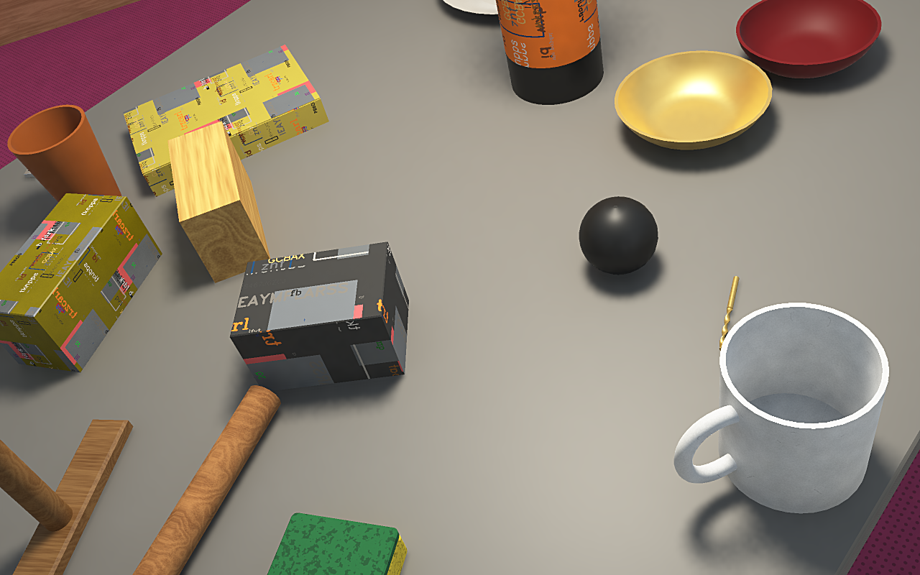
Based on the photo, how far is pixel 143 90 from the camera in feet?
3.229

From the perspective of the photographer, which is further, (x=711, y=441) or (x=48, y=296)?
(x=48, y=296)

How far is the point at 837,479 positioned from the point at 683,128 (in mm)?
360

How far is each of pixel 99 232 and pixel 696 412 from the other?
47.8cm

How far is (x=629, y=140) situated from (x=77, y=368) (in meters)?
0.490

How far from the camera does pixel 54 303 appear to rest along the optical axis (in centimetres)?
66.6

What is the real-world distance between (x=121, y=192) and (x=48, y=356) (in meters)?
0.221

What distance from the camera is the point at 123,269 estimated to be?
733 mm

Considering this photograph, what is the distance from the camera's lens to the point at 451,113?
2.744ft

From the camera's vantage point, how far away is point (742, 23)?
30.98 inches

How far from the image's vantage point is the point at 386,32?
96.4cm

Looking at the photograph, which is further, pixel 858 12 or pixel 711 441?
pixel 858 12

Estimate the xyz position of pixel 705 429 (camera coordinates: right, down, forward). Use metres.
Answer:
(0.130, 0.075, 0.466)

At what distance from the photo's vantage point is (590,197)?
28.24 inches

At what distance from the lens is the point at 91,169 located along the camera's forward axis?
800 mm

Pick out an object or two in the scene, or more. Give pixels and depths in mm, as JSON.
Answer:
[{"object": "box", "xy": [323, 318], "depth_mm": 592}]

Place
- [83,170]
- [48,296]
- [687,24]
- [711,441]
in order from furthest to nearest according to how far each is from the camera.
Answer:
1. [687,24]
2. [83,170]
3. [48,296]
4. [711,441]

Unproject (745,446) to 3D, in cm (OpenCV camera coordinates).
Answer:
(15.6, 8.7, 48.2)
